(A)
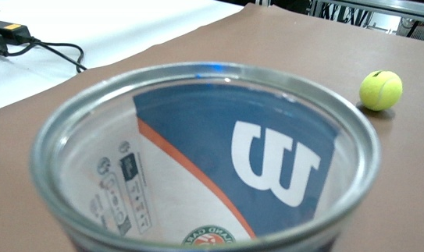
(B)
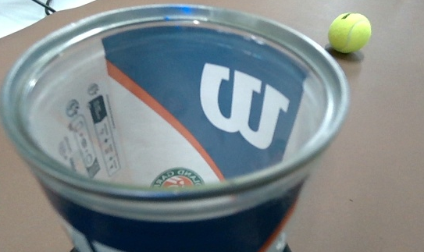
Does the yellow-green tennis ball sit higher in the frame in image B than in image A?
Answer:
yes
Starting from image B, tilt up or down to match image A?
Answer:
up
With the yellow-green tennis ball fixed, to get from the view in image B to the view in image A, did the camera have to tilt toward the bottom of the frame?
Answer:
no
